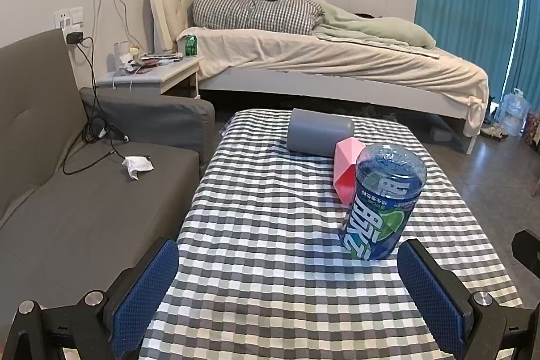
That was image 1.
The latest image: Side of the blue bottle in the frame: right.
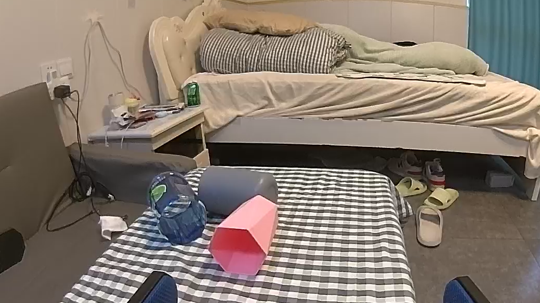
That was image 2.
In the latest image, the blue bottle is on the left.
